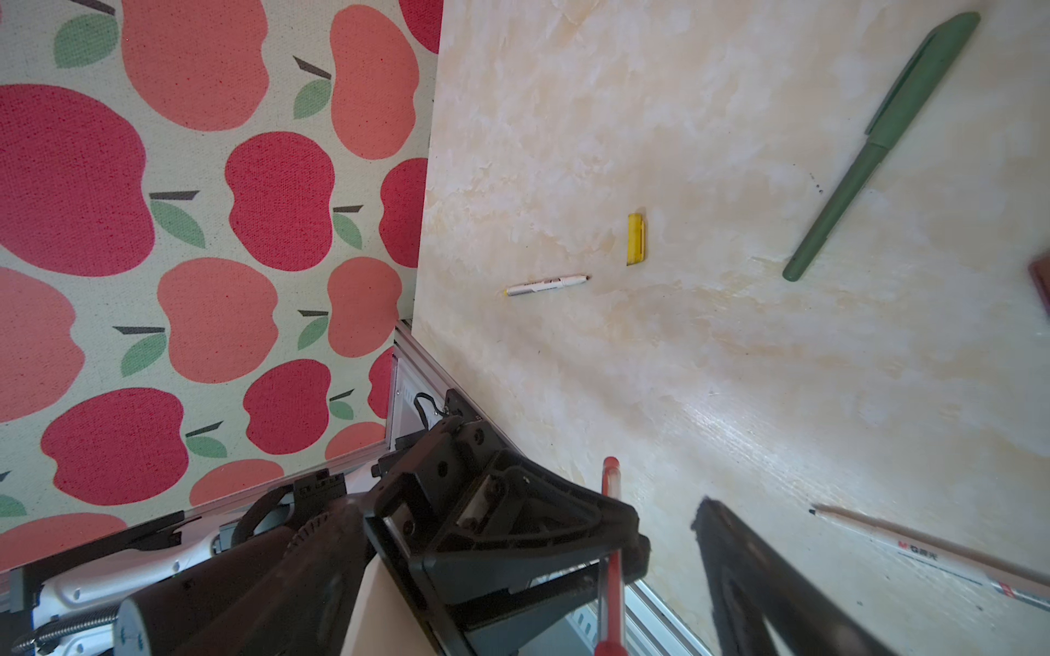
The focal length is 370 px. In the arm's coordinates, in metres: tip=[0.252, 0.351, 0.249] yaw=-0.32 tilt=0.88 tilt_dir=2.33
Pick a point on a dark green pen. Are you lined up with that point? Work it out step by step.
Dark green pen: pixel (935, 56)
Where the gripper would land if lowered straight down: (779, 374)
Gap right in the image ≈ 0.062 m
Gap up in the image ≈ 0.167 m
Image right, in the arm's axes = (cos(yaw), sin(yaw)) = (cos(-0.32), sin(-0.32)) = (0.949, -0.315)
Image up, in the arm's axes = (-sin(yaw), cos(yaw)) = (0.315, 0.949)
Move = gap right × image right + gap up × image up = 0.062 × (0.949, -0.315) + 0.167 × (0.315, 0.949) = (0.111, 0.139) m
New position = tip + move = (0.252, 0.351) + (0.111, 0.139) = (0.363, 0.490) m
Distance to move = √(0.111² + 0.139²) = 0.178 m
Lined up (within 0.02 m)? 0.178 ≥ 0.02, so no
